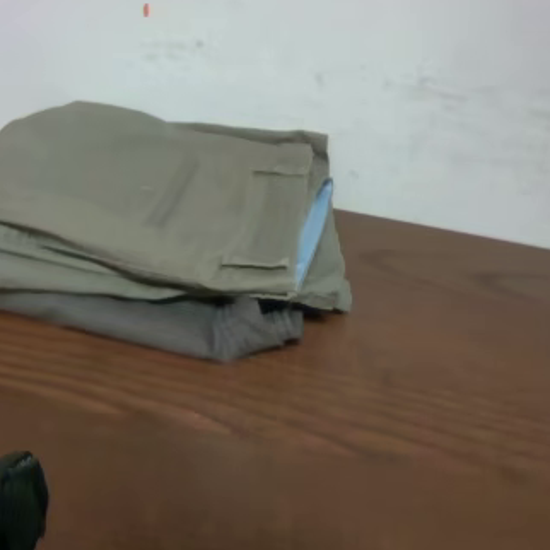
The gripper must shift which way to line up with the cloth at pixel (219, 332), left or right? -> I'd say left.
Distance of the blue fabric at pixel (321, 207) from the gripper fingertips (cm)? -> The blue fabric at pixel (321, 207) is 40.9 cm away.
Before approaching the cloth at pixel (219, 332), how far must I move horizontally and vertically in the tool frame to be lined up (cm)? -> In the tool frame, pointing the fingers straight at the cloth at pixel (219, 332) calls for a shift of 5.9 cm left and 12.0 cm down.
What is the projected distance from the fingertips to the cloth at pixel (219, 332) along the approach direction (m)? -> About 0.248 m, forward only.
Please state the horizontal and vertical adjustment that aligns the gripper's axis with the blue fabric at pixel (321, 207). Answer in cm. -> To center the blue fabric at pixel (321, 207) on the tool axis, the gripper moves 1.2 cm right and 8.3 cm down.
